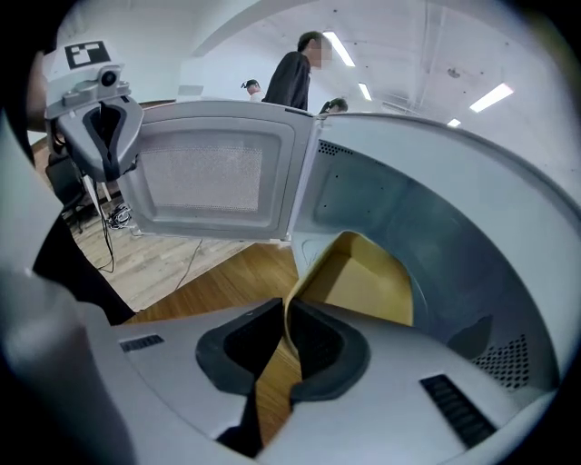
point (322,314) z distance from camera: 79 millimetres.
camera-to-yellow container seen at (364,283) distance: 166 millimetres.
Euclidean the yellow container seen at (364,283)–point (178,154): 334 millimetres.
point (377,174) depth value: 232 millimetres.
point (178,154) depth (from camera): 161 millimetres.
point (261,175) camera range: 213 millimetres.
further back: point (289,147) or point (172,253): Point (172,253).
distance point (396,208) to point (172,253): 1547 millimetres.
